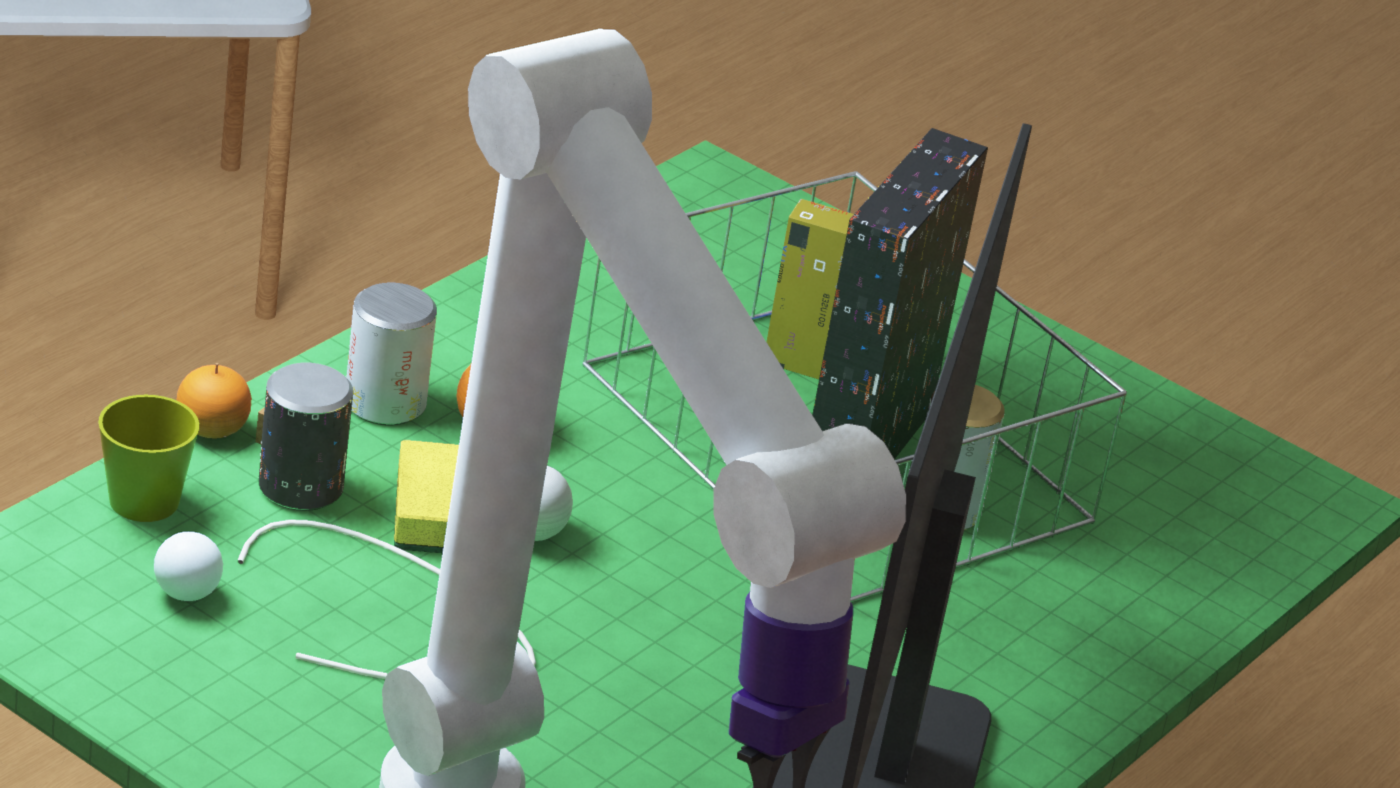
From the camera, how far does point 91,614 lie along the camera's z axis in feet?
9.508

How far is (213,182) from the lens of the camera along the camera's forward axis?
5.014 m

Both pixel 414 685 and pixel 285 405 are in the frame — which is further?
pixel 285 405

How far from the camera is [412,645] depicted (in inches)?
115.07

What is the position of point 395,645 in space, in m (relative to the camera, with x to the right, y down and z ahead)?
(-0.251, 0.207, 2.920)

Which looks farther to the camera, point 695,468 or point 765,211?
point 765,211

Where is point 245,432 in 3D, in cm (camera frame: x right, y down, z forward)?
(-40.3, 3.4, 313.8)

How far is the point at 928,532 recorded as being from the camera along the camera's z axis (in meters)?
2.712

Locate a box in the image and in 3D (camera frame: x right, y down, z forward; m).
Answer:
[899, 291], at (0.171, -0.088, 3.038)

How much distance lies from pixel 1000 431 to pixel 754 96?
8.039 ft

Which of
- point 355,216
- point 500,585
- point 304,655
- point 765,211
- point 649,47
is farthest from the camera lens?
point 649,47

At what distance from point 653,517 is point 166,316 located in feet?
5.740

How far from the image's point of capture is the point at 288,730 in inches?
110.73

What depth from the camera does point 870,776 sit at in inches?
112.19

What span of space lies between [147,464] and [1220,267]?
2570mm

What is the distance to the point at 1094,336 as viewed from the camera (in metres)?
5.001

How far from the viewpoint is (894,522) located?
2.292m

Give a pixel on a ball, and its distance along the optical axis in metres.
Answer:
(188,566), 2.894 metres

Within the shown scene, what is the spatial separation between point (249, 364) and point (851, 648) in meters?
1.821
